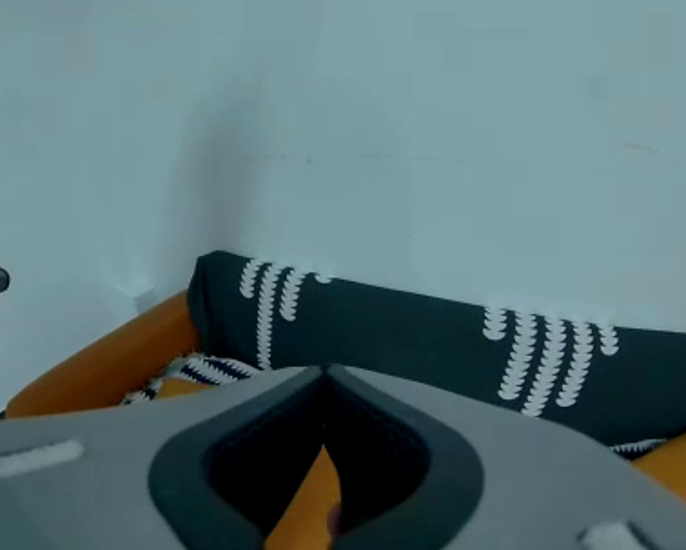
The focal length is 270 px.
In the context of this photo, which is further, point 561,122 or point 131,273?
point 131,273

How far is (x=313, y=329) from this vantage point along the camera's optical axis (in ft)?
2.112

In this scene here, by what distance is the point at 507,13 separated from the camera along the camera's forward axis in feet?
1.001

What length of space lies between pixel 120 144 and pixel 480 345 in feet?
4.194

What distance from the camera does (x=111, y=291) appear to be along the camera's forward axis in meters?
1.030

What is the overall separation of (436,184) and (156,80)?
0.854 metres

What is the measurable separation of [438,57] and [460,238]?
34.3 centimetres

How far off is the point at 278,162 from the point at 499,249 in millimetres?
510

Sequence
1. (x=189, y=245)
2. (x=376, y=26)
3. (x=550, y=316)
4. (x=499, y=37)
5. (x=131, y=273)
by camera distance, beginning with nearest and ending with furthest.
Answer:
(x=499, y=37) < (x=376, y=26) < (x=550, y=316) < (x=189, y=245) < (x=131, y=273)

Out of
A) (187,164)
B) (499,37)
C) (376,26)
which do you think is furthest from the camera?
(187,164)

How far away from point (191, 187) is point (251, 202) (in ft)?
0.758

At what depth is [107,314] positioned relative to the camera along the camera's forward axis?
1031 mm

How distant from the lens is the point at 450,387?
1.812 ft

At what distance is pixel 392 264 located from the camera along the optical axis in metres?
0.591

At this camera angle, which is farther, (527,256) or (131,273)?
(131,273)

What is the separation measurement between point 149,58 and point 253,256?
719 millimetres

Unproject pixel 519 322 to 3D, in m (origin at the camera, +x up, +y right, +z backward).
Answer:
(-0.102, 0.355, -0.507)

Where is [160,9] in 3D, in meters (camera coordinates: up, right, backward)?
(0.771, -0.543, -0.487)

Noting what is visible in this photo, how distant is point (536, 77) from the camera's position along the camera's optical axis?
1.122ft

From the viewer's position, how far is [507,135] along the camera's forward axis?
0.406 m

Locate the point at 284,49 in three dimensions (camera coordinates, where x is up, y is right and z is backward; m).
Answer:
(0.478, -0.124, -0.462)

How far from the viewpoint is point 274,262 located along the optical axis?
2.313ft

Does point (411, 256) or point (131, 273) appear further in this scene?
point (131, 273)
